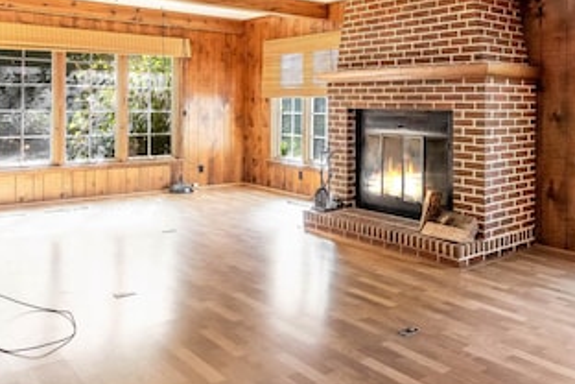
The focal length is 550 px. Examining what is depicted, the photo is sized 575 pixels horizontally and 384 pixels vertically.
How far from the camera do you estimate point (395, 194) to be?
5279 millimetres

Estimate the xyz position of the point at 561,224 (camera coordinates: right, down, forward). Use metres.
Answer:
(2.41, 0.29, 4.65)

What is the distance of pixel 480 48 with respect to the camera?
4344 millimetres

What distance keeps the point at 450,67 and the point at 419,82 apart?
1.53 feet

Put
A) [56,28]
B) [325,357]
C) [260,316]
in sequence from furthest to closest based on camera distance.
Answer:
1. [56,28]
2. [260,316]
3. [325,357]

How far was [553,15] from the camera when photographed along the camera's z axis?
14.5 feet

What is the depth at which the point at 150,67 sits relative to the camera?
8303 millimetres

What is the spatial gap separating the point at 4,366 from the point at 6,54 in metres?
5.46

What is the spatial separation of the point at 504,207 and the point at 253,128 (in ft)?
16.9

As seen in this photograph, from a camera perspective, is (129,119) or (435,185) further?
(129,119)

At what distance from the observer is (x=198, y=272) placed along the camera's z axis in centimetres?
449

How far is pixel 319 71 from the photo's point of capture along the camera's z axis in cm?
727

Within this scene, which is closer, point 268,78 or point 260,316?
point 260,316

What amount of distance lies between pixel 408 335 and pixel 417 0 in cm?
307

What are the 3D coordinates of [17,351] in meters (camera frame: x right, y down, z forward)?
(-1.35, 0.79, 3.22)

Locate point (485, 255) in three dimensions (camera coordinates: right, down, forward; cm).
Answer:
(164, 52, 447)

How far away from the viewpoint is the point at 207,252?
16.6 feet

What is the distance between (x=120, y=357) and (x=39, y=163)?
212 inches

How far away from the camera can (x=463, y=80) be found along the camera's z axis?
4.44 metres

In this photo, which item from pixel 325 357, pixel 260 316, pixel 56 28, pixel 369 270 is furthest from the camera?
pixel 56 28

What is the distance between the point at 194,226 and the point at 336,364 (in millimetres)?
3531

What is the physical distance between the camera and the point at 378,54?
5.28 meters

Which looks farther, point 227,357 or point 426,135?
point 426,135
